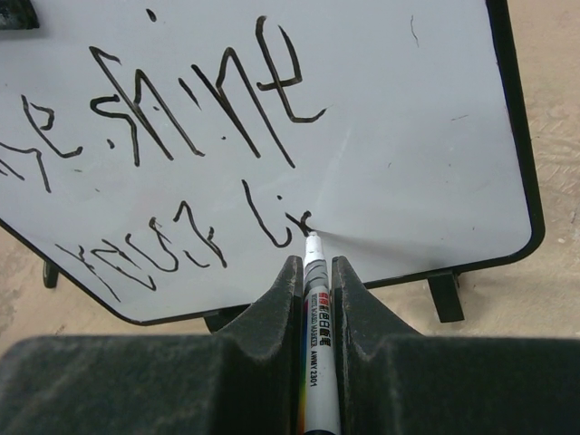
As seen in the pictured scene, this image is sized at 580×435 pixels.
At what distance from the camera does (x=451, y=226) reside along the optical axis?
0.179m

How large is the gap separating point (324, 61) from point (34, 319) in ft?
1.444

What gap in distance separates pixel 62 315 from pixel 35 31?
330 millimetres

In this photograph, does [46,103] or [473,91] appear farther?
[46,103]

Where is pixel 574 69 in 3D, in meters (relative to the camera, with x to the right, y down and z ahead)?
(0.178, -0.093, 0.230)

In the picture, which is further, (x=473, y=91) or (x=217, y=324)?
(x=217, y=324)

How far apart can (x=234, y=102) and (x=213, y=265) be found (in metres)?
0.110

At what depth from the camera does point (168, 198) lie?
0.678 ft

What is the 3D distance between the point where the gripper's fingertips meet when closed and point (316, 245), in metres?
0.032

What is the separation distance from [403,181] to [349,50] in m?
0.060

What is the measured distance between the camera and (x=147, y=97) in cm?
16.8

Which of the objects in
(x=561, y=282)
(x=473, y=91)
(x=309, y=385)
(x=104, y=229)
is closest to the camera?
(x=309, y=385)

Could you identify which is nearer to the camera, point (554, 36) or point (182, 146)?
point (182, 146)

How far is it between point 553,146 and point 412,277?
0.382 ft

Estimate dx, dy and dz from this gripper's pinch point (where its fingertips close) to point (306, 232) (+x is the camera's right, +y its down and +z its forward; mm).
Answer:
(-2, -21, 55)

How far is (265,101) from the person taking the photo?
157 millimetres

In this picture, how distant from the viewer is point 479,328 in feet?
0.660

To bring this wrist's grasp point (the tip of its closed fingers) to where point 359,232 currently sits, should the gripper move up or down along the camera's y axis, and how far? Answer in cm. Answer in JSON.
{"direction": "up", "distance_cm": 2.1}

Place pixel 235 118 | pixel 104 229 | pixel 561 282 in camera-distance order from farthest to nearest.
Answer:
pixel 104 229 > pixel 561 282 > pixel 235 118

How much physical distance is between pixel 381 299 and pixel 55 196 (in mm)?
194

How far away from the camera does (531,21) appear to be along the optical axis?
0.260 metres

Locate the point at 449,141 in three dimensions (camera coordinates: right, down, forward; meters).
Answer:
(0.063, -0.030, 0.150)

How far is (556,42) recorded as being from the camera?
0.243 m

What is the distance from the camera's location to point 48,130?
0.193 meters

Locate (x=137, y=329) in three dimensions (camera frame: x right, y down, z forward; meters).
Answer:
(-0.130, 0.096, 0.347)

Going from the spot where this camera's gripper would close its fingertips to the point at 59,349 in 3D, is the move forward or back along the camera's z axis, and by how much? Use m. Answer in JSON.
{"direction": "back", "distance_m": 0.112}

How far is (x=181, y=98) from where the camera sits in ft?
0.541
